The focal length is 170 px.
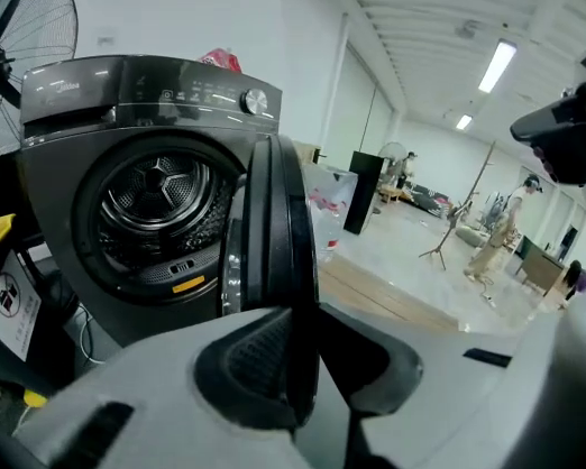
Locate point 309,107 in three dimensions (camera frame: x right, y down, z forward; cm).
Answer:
(15.2, -128.6, 143.5)

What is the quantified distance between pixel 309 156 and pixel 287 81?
2.574 feet

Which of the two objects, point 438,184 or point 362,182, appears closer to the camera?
point 362,182

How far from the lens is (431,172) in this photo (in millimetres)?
3966

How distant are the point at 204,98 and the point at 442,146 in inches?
240.05

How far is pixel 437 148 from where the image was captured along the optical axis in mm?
3661

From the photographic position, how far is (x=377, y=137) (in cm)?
355.9

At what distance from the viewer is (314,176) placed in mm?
1542

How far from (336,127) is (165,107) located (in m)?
2.482

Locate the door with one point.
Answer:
(277, 221)

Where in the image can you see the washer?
(129,201)

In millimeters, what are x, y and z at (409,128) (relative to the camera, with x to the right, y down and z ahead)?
(3536, -3214, 3924)

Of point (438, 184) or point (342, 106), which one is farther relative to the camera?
point (438, 184)

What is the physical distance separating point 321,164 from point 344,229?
0.953 m

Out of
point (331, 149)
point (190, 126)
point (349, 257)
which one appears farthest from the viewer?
point (331, 149)

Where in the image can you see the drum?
(156, 194)

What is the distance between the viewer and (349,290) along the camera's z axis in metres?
1.220

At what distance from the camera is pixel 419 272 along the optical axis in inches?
65.58

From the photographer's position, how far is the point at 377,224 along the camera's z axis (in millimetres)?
2671

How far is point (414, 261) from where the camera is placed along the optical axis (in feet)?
6.057
